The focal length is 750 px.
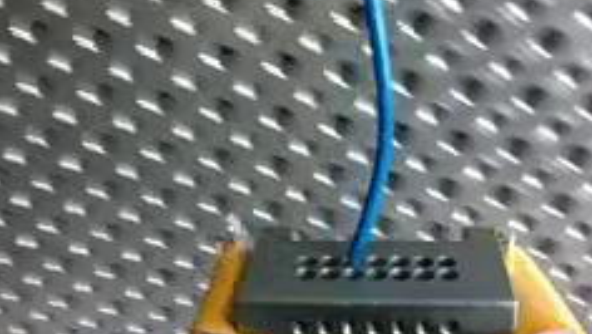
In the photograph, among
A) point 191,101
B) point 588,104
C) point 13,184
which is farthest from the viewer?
point 13,184

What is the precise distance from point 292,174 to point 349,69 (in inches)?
1.83

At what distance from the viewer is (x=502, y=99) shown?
23.6cm

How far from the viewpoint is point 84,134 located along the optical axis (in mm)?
269

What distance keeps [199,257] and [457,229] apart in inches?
3.91

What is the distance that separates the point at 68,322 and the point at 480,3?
0.702ft

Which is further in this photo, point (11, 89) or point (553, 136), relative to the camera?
point (11, 89)

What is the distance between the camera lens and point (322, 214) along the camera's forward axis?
275mm

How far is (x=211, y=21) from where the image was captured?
9.34 inches

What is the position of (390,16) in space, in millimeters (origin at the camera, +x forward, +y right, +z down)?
(227, 29, -46)

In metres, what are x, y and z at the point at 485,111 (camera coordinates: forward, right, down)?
(0.240, 0.061, -0.018)

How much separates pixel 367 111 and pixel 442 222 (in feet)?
0.17

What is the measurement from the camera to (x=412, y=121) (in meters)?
0.24

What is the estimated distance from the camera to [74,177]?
280mm

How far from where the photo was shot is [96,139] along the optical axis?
270 mm

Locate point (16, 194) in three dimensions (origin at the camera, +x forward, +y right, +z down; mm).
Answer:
(290, -102, 10)

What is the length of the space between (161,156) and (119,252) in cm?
5.1

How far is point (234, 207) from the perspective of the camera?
277 millimetres

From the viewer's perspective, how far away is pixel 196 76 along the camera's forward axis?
0.25 meters

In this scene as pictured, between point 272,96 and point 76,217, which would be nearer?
point 272,96

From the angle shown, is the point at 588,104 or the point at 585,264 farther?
the point at 585,264

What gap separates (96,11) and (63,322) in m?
0.14

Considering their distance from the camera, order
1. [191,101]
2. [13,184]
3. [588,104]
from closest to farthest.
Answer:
[588,104] < [191,101] < [13,184]
